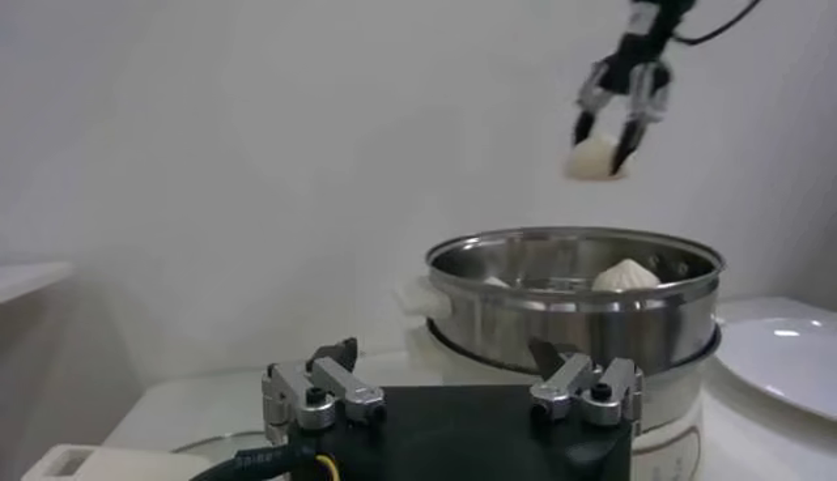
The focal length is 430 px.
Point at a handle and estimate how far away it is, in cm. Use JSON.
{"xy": [423, 301], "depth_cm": 40.8}
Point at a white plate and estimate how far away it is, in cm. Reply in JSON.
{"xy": [777, 353], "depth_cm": 60.7}
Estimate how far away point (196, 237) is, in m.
0.66
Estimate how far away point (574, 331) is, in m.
0.34
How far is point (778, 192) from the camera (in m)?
0.85
